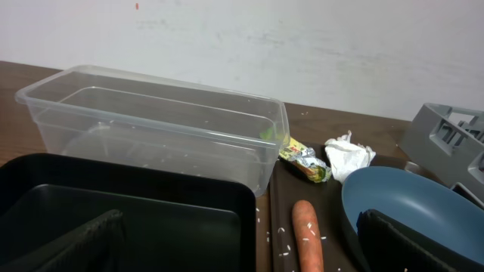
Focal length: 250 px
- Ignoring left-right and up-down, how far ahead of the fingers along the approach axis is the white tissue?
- about 27.9 cm
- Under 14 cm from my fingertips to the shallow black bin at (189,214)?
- no
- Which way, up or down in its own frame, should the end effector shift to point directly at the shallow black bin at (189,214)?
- down
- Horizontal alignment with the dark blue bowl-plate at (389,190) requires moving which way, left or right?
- right
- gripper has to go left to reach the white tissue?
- no
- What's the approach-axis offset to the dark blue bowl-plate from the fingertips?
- about 21.2 cm
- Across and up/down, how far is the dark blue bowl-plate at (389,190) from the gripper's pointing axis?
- right: 21.0 cm; down: 15.2 cm
